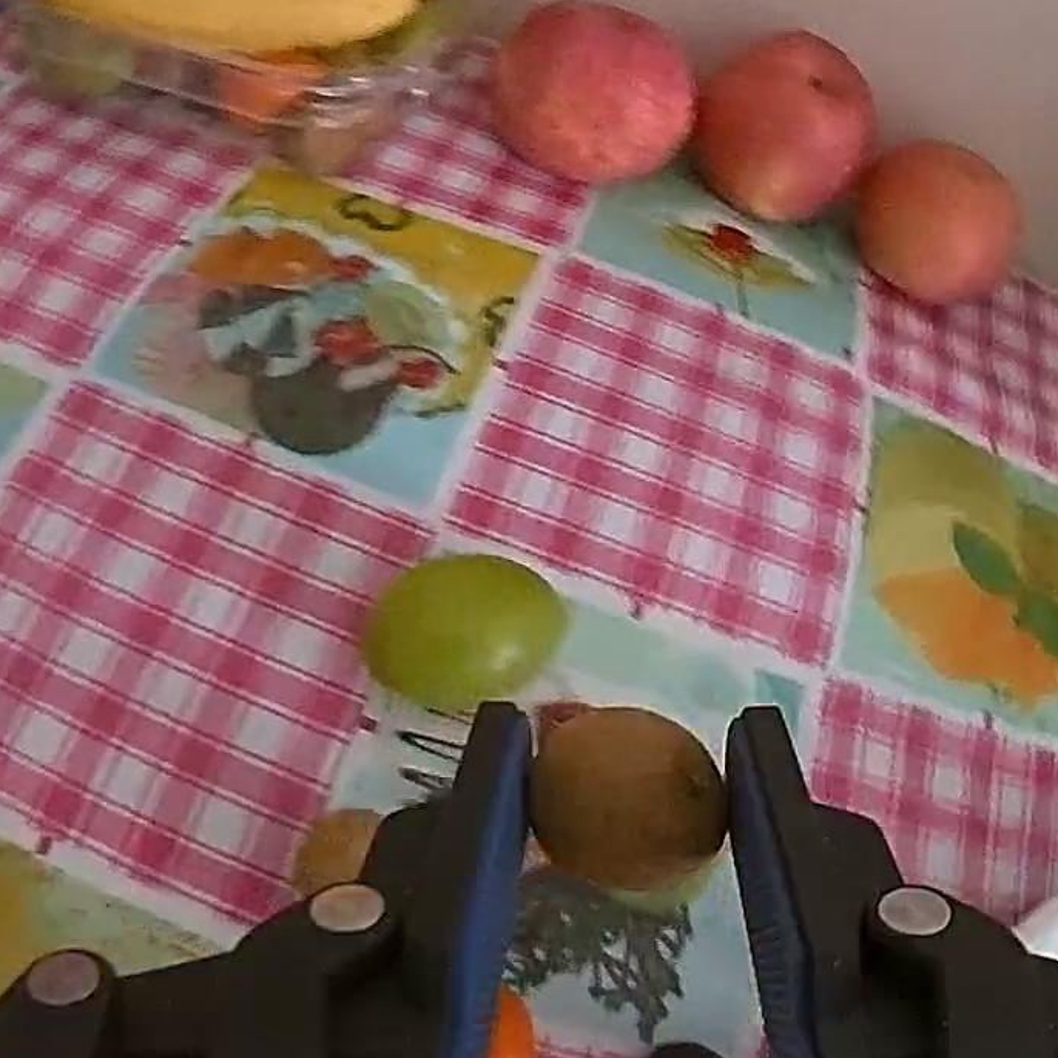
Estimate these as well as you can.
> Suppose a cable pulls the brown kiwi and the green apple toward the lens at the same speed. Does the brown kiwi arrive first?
Yes.
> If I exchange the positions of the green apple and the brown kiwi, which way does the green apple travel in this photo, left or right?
Right.
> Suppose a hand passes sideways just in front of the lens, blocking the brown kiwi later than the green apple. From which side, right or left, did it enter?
Left.
